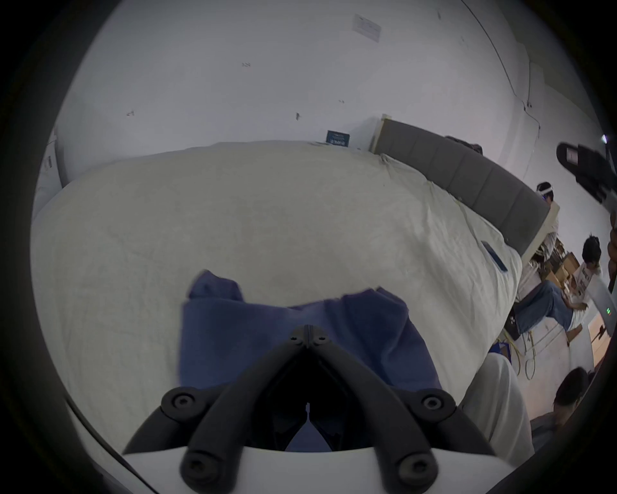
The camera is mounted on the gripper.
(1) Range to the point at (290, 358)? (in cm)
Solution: roughly 7.3 cm
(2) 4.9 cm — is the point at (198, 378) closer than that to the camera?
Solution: no
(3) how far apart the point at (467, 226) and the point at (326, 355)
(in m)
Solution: roughly 0.757 m
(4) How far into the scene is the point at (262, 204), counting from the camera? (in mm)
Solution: roughly 348 mm
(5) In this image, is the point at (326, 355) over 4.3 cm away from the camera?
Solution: yes
